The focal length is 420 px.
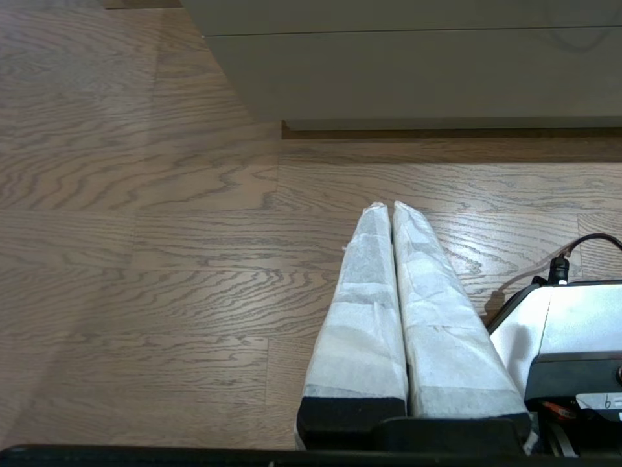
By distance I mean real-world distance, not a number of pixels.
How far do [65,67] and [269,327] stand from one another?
81.1 centimetres

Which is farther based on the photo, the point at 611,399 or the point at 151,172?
the point at 151,172

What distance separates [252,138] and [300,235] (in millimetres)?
252

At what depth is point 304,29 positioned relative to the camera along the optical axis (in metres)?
0.59

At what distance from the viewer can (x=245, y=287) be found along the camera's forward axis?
2.943 ft

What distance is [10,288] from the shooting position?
973 millimetres

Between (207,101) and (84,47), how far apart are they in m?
0.35

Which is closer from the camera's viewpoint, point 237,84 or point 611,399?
point 611,399

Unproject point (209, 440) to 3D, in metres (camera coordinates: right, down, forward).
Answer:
(-0.196, 0.406, 0.839)

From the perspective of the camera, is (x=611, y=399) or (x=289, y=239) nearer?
(x=611, y=399)

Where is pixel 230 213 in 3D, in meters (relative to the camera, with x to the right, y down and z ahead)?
(-0.170, -0.042, 0.937)

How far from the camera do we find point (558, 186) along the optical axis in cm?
84.4

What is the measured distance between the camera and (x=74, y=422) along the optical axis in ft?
2.92

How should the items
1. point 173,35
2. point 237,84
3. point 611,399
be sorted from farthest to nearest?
point 173,35
point 237,84
point 611,399

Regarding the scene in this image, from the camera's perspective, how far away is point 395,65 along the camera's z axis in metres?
0.66

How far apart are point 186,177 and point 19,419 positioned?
1.962 ft

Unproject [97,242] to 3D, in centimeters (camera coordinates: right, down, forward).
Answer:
(-46.2, 2.0, 96.6)

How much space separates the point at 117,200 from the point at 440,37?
757mm

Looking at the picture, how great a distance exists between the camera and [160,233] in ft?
3.12

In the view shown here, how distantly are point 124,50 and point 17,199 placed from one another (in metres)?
0.43

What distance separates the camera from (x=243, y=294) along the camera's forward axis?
894mm

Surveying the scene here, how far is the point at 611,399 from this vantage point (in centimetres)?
52.9

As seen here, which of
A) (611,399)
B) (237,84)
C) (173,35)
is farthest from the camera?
(173,35)
